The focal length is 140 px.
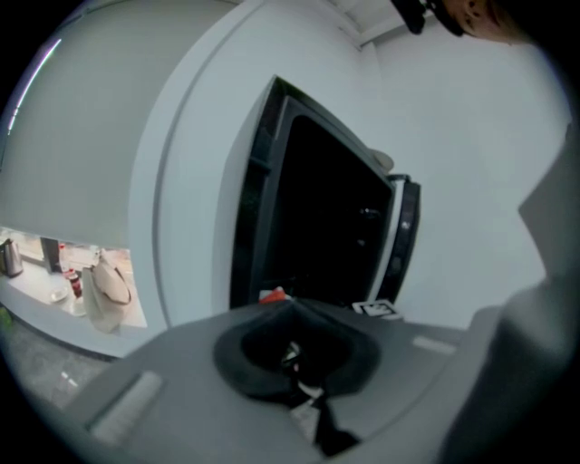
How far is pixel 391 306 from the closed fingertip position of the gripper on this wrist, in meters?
0.190

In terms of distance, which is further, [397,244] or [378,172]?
[397,244]

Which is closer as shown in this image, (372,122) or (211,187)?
(211,187)

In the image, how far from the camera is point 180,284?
404 millimetres

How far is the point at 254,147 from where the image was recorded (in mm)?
110

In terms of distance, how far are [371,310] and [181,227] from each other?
21.73 inches

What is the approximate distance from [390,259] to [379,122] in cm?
89.8

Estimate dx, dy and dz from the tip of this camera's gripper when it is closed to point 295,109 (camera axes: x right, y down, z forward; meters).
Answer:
(-0.003, -0.191, 0.012)

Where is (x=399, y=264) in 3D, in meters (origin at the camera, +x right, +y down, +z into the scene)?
(0.273, 0.082, 0.288)

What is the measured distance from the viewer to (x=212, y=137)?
1.225 ft

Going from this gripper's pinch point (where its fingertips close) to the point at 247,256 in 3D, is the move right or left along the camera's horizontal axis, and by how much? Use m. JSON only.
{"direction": "left", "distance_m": 0.050}

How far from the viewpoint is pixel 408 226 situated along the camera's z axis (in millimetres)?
278

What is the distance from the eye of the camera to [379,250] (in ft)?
1.055

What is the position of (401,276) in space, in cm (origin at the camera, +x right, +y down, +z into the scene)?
(27.8, 11.3, 28.0)

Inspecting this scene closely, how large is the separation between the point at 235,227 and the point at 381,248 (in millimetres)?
354

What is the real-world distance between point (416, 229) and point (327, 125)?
316mm

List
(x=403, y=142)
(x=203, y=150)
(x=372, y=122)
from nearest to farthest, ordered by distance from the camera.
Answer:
(x=203, y=150) < (x=403, y=142) < (x=372, y=122)

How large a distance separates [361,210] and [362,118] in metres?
0.845

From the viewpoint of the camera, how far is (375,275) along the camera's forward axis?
32.7cm

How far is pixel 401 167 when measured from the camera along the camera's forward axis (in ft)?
1.888

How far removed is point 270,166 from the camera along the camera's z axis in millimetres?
122

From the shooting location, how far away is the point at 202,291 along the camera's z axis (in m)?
0.447

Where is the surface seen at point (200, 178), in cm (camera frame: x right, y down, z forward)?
(-30.1, -17.9, 38.7)

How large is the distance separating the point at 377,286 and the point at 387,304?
155mm

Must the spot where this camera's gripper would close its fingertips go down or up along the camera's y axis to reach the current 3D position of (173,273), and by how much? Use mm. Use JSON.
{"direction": "down", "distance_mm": 95}

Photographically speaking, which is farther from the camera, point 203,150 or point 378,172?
point 203,150

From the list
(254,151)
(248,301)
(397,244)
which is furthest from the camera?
(397,244)
